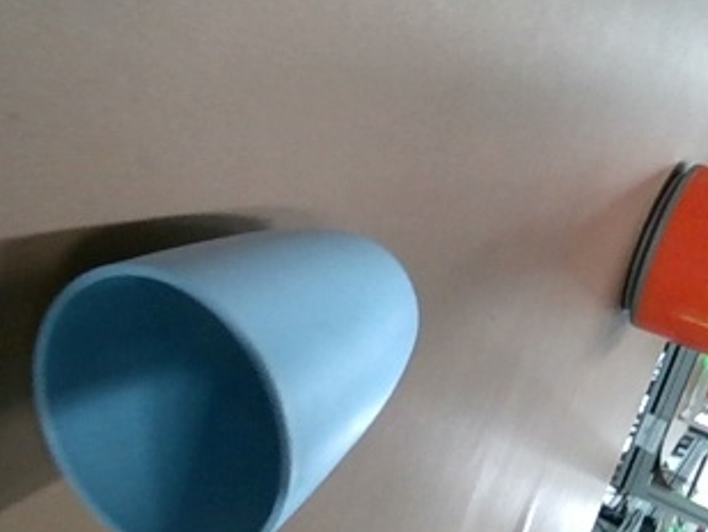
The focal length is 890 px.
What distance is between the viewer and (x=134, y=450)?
235 mm

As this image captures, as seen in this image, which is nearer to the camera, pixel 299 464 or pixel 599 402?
pixel 299 464

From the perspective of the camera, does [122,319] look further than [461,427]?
No

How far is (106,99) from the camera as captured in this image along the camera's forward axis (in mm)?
218

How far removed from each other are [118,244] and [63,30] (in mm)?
60

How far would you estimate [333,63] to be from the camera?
0.296 meters

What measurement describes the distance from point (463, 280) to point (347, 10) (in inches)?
8.48

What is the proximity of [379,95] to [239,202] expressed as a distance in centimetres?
7.9

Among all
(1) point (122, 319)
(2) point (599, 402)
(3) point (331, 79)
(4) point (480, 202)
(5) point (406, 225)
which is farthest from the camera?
(2) point (599, 402)

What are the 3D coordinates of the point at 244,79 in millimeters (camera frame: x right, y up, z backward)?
(-32, 53, -259)

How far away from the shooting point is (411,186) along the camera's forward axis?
1.247 ft

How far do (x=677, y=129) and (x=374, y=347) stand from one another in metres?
0.645

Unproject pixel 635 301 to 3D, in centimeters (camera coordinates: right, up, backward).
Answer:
(27.8, -3.5, -87.1)

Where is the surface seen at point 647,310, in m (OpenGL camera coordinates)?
(0.287, -0.044, -0.866)

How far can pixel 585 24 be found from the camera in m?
0.494

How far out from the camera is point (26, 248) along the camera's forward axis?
8.35 inches

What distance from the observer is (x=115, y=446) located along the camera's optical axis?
23.1 centimetres

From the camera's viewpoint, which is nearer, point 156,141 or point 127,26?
point 127,26

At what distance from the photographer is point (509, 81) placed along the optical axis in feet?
1.412

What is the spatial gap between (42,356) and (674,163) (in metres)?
0.754

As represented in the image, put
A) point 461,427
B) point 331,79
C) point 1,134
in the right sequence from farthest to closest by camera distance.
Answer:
point 461,427
point 331,79
point 1,134

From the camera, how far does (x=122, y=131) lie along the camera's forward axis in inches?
8.91

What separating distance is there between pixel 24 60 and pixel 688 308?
75.4 cm
